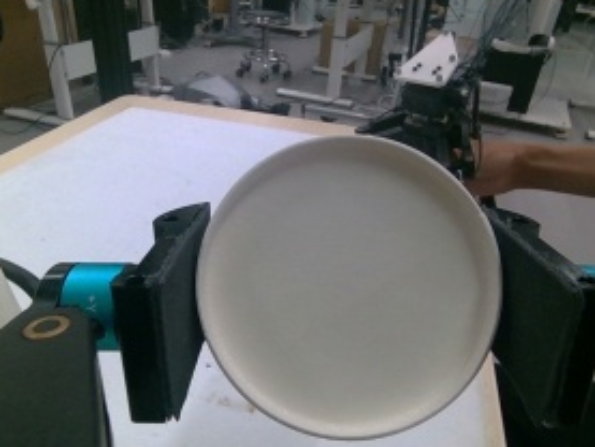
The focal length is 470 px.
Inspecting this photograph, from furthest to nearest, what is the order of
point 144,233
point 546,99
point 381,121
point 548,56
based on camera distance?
point 546,99 > point 548,56 > point 381,121 > point 144,233

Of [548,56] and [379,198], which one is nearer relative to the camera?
[379,198]

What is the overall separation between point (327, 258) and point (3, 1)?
2.751 metres

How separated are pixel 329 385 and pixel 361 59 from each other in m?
3.537

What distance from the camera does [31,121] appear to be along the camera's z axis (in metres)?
2.286

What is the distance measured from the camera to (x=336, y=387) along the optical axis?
0.256ft

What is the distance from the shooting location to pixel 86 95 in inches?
99.35

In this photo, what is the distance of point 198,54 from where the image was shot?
3588 millimetres

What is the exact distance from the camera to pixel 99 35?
138.6 cm

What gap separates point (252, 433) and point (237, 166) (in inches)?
14.61

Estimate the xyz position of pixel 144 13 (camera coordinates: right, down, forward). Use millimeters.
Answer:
(-862, -1183, 2652)

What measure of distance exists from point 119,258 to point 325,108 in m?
2.436

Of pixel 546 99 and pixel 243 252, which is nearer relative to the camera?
pixel 243 252

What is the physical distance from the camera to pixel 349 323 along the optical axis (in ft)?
0.261

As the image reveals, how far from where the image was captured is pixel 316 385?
78 mm

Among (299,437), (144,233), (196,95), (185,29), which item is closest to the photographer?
(299,437)

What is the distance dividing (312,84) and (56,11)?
160.5 cm

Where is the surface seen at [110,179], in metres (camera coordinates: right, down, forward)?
(-0.210, -0.049, 0.525)

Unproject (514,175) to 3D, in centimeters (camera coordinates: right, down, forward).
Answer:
(22.8, -5.1, 48.8)

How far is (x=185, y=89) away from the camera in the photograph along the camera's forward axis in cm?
216.6

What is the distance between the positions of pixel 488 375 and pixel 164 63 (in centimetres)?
339.9

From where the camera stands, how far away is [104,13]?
1.354 metres
